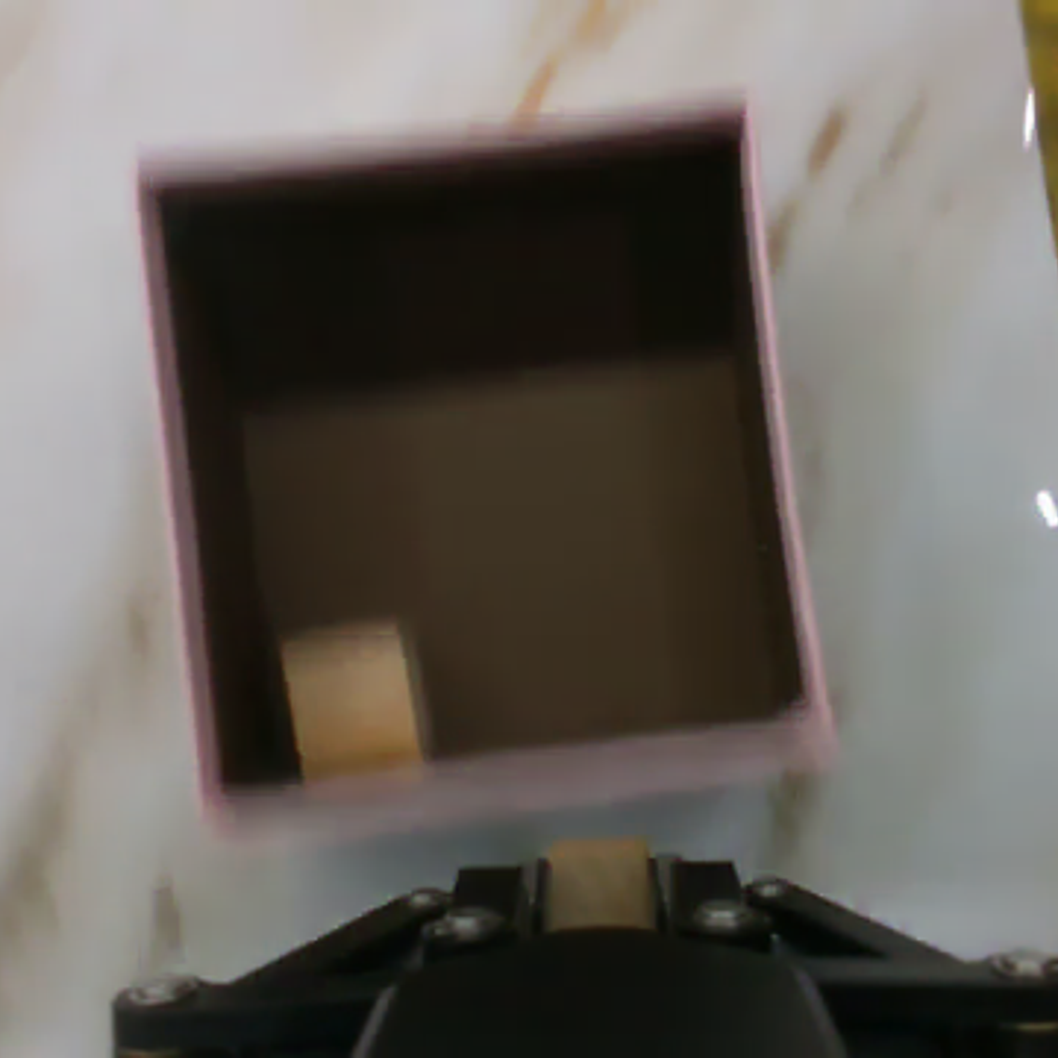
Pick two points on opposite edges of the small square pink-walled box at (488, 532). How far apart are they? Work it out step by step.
True size ≈ 16.1 cm
Endpoints: (439, 138), (523, 809)
Size in the image = √((523 − 439)² + (809 − 138)²) = 676 px
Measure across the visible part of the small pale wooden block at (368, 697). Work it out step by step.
True size ≈ 3.3 cm
Endpoints: (288, 707), (416, 692)
Size in the image = √((416 − 288)² + (707 − 692)²) = 129 px
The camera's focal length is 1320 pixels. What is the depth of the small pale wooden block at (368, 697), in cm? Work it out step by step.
Distance = focal length × true size / size in the image = 1320 × 3.3 / 129 = 33.8 cm
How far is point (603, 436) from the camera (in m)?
0.37
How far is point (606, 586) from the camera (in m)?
0.37
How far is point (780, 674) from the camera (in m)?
0.36
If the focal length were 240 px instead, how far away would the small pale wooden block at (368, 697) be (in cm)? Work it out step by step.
Distance = focal length × true size / size in the image = 240 × 3.3 / 129 = 6.1 cm
